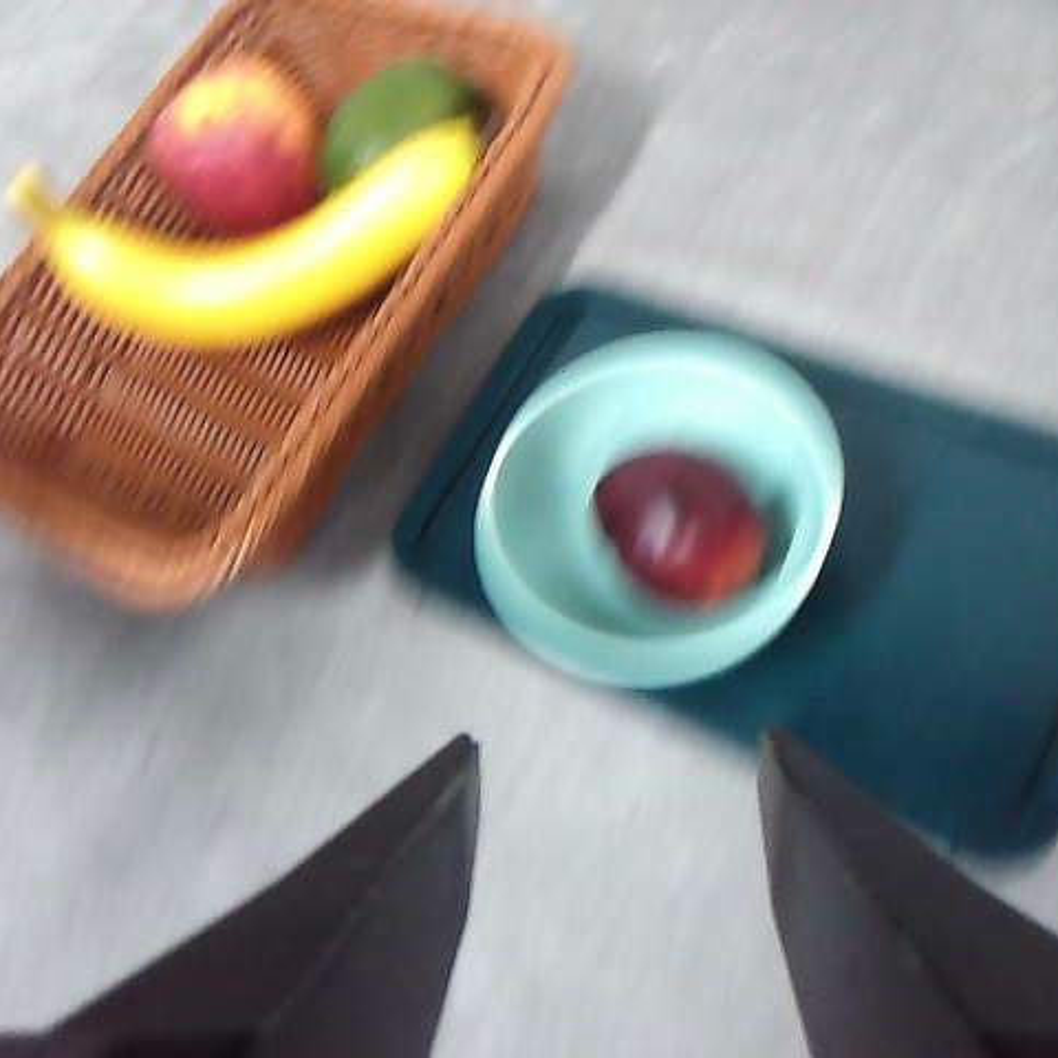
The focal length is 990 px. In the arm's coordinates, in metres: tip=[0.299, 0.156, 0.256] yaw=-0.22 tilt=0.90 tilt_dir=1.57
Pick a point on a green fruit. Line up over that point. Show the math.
Green fruit: pixel (395, 113)
Where the gripper would land: (799, 951)
Gap right in the image ~ -0.134 m
Gap up in the image ~ 0.318 m
Image right, in the arm's axes = (cos(yaw), sin(yaw)) = (cos(-0.22), sin(-0.22)) = (0.976, -0.218)
Image up, in the arm's axes = (-sin(yaw), cos(yaw)) = (0.218, 0.976)
Move = gap right * image right + gap up * image up = -0.134 * (0.976, -0.218) + 0.318 * (0.218, 0.976) = (-0.061, 0.340) m
Goal = tip + move = (0.299, 0.156) + (-0.061, 0.340) = (0.238, 0.496) m
Distance to move = sqrt((-0.061)**2 + 0.340**2) = 0.345 m
Lined up before the move (within 0.02 m)? 0.345 >= 0.02, so no
